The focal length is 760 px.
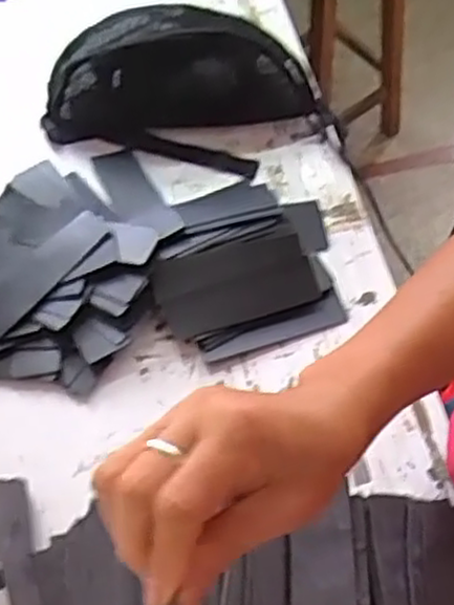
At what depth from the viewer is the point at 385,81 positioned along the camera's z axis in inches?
71.32

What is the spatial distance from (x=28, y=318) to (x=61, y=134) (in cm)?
23.7

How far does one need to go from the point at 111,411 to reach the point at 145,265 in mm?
144

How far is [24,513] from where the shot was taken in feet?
2.140

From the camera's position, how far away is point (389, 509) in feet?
1.811

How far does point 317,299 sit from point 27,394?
290mm

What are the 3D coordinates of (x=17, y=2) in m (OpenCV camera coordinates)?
(-0.264, -0.379, 1.059)

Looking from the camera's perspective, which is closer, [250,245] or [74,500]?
[74,500]

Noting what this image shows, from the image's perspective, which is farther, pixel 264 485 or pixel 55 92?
pixel 55 92

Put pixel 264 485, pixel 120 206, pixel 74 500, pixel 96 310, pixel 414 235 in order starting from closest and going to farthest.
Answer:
pixel 264 485 < pixel 74 500 < pixel 96 310 < pixel 120 206 < pixel 414 235

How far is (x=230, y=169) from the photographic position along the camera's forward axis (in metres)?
0.856

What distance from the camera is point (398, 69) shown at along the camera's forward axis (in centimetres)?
188.8

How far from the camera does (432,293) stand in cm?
40.8

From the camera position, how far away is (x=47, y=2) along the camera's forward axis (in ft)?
3.570

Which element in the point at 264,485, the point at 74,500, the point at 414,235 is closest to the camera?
the point at 264,485

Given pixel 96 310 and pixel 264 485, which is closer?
pixel 264 485

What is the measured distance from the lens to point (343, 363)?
1.270 feet

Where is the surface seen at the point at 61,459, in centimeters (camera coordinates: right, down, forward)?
(-14.6, 14.2, 68.7)

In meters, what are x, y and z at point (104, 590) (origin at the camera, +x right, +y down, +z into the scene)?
(-0.095, 0.225, 0.585)

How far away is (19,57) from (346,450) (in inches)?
38.19

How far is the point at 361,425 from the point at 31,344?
462mm

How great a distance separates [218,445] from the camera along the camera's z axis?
300mm

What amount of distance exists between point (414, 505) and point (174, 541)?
1.060 ft
